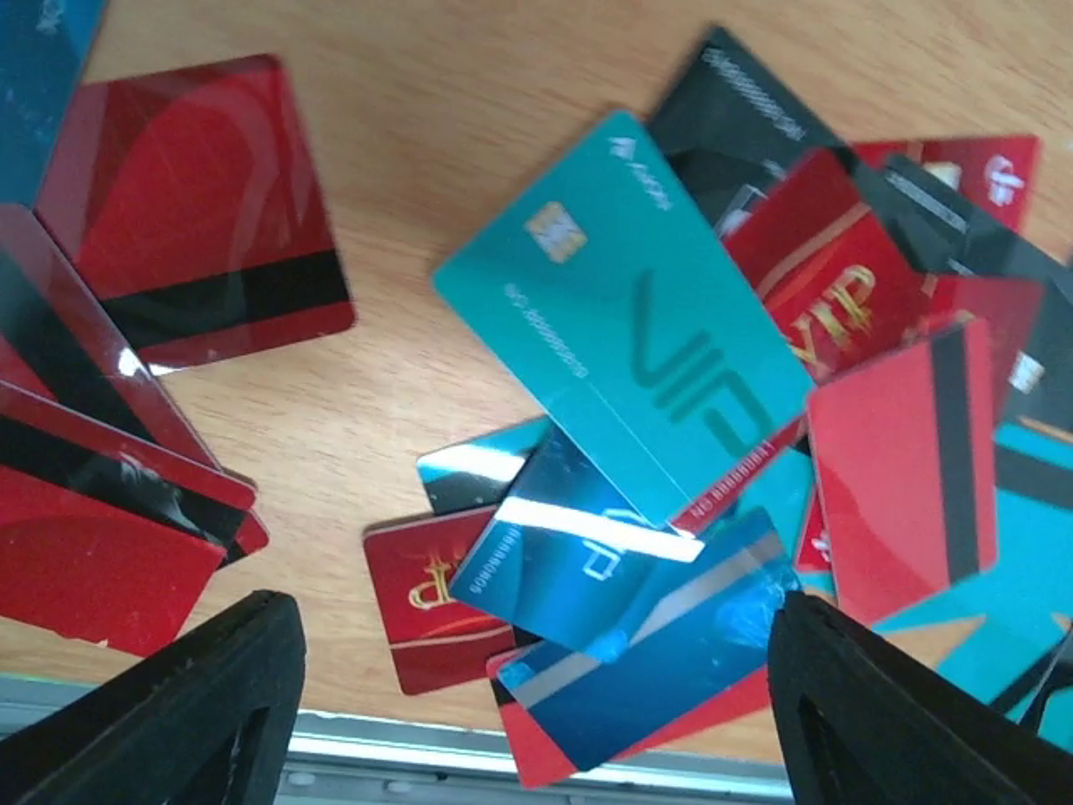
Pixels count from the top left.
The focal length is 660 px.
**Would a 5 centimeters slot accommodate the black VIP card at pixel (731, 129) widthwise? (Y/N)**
Y

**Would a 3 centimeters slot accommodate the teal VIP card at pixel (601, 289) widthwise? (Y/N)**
N

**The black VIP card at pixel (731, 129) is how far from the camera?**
13.9 centimeters

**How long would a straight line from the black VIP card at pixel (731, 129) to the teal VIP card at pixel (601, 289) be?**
4.3 centimeters

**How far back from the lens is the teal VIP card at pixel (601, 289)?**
14.5 centimeters

